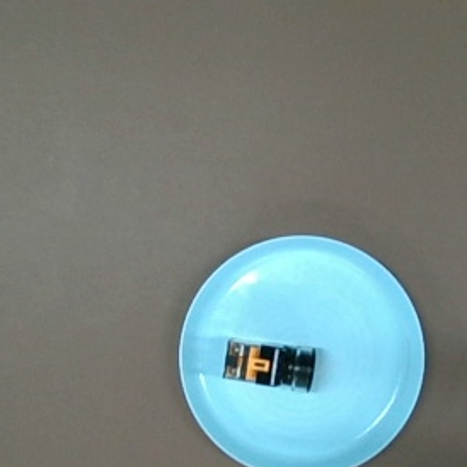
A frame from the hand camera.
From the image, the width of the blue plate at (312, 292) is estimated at 187 millimeters.
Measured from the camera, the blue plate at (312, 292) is 514 millimeters away.
